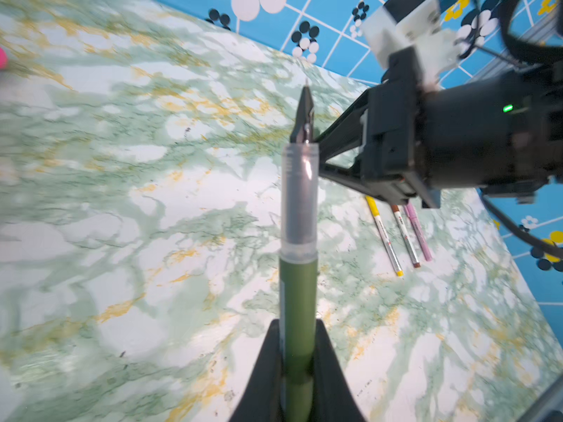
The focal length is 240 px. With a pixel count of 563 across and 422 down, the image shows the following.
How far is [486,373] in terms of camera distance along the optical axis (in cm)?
38.4

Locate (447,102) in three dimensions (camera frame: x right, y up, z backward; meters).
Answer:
(0.088, 0.054, -0.116)

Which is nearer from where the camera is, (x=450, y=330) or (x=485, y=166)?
(x=485, y=166)

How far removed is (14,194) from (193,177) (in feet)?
0.496

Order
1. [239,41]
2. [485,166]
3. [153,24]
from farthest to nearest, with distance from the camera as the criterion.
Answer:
[239,41], [153,24], [485,166]

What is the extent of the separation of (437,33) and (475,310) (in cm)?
48.1

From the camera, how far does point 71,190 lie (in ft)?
0.804

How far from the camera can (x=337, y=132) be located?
0.583 ft

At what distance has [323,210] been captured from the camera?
374 millimetres

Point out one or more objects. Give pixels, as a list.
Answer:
- thin dark green stick pen (298, 288)

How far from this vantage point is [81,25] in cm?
31.9

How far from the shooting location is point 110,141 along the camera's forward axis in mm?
278

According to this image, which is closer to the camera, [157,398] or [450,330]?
[157,398]

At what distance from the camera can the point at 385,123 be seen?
0.115 metres

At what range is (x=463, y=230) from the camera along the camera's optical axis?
1.752 feet

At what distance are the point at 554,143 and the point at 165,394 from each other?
0.303m

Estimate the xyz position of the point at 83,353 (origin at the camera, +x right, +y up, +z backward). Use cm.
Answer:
(-15.7, -10.6, -20.7)

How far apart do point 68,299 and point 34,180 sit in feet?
0.366
